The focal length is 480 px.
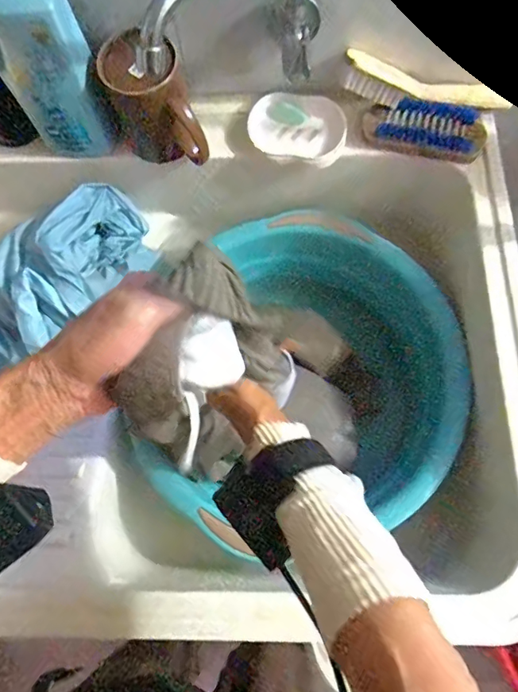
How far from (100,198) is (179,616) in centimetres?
46.7

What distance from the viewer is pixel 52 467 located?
510mm

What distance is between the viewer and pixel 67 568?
460 mm

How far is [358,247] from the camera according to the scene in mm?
598

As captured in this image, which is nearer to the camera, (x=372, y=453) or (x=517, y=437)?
(x=517, y=437)

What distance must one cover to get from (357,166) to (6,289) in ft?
1.430

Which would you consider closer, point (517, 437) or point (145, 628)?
point (145, 628)

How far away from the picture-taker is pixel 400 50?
57.8cm

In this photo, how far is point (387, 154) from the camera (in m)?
0.571

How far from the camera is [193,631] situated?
1.358 feet

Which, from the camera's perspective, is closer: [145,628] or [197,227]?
[145,628]

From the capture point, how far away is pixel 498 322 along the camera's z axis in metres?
0.493

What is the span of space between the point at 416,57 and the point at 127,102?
0.351 meters

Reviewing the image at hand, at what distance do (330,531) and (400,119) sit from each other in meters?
0.474

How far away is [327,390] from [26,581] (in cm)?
38.9

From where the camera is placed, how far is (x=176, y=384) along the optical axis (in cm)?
25.8

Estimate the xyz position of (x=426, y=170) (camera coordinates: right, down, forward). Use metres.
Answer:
(0.195, -0.205, 0.562)

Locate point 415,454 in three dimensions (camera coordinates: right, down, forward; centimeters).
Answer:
(17.4, 12.0, 53.4)

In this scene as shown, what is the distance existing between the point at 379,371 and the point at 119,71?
43.5 centimetres

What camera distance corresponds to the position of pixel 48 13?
1.373 feet

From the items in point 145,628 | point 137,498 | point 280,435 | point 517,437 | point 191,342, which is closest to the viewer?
point 191,342

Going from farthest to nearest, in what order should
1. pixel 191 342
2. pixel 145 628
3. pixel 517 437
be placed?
1. pixel 517 437
2. pixel 145 628
3. pixel 191 342

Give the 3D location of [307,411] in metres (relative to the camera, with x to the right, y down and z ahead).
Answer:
(0.063, 0.086, 0.629)
